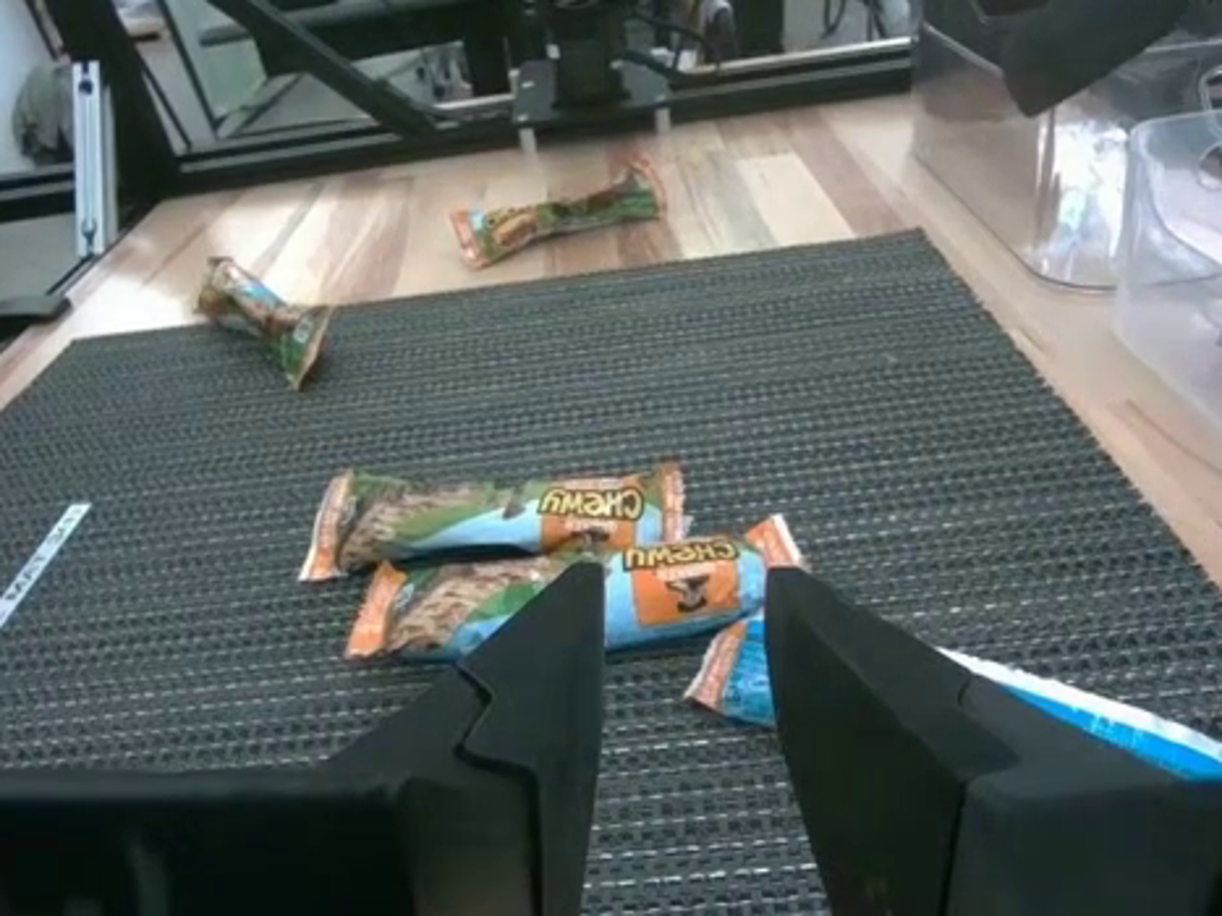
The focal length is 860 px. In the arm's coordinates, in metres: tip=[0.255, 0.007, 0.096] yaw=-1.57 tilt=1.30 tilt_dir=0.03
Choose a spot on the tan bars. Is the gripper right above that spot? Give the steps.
Tan bars: pixel (503, 516)
Where the gripper would land: below the image
Gap right in the image ≈ -0.056 m
Gap up in the image ≈ 0.136 m
Image right, in the arm's axes = (cos(yaw), sin(yaw)) = (cos(-1.57), sin(-1.57)) = (0.001, -1.000)
Image up, in the arm's axes = (-sin(yaw), cos(yaw)) = (1.000, 0.001)
Move = gap right × image right + gap up × image up = -0.056 × (0.001, -1.000) + 0.136 × (1.000, 0.001) = (0.136, 0.056) m
New position = tip + move = (0.255, 0.007) + (0.136, 0.056) = (0.391, 0.063) m
Length of the move = √(0.136² + 0.056²) = 0.147 m
Lined up (within 0.02 m)? 0.147 ≥ 0.02, so no
